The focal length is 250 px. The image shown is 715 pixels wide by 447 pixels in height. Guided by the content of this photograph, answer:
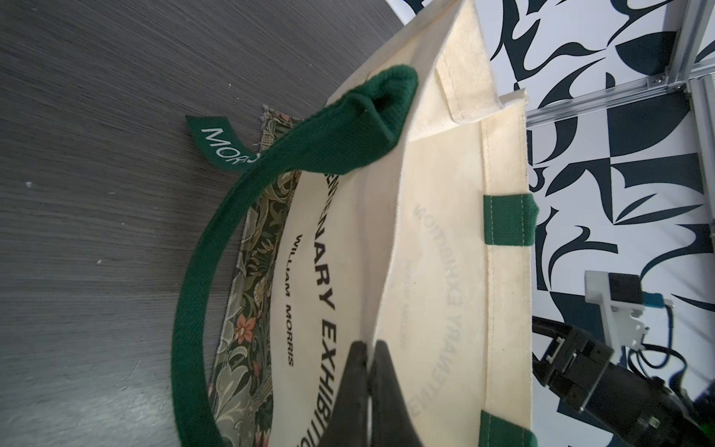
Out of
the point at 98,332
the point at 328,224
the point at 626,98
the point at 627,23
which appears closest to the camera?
the point at 328,224

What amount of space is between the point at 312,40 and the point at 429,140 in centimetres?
24.2

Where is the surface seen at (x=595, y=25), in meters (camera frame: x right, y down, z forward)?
(0.504, -0.384, 0.530)

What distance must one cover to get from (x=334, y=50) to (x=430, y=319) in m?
0.357

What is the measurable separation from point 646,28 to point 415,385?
0.811m

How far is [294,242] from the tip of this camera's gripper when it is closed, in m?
0.094

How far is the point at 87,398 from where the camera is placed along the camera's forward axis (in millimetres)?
172

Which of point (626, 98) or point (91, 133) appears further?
point (626, 98)

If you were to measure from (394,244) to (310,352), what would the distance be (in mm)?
76

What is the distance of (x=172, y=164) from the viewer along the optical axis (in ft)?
0.699

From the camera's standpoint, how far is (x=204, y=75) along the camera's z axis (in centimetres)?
23.5

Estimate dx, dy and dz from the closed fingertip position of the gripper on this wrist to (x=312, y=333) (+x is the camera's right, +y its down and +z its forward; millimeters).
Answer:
(-23, 3, 28)

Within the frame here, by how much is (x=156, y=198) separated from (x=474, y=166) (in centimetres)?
26.1

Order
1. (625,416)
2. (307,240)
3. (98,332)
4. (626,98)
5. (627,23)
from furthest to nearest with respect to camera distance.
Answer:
(626,98) > (627,23) > (625,416) > (98,332) > (307,240)

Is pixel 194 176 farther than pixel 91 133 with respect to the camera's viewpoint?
Yes

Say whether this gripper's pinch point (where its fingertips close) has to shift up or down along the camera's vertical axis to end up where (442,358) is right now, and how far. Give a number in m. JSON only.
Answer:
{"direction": "down", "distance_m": 0.056}

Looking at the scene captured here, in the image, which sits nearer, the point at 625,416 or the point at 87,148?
the point at 87,148

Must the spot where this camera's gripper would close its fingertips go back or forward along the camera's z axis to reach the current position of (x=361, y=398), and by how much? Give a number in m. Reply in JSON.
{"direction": "back", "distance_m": 0.027}

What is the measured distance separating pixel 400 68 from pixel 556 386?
12.44 inches

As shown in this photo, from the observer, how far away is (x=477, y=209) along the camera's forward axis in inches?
8.17

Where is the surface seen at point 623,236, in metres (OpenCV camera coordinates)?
(0.648, 0.042, 0.609)

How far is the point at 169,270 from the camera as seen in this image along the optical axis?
0.681ft

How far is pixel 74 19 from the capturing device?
0.176m

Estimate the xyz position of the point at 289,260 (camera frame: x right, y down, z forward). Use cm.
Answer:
(-4.7, 2.7, 16.7)

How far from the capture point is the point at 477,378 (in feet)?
0.648

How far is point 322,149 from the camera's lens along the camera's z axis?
92mm

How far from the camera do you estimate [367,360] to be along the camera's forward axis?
8.2 cm
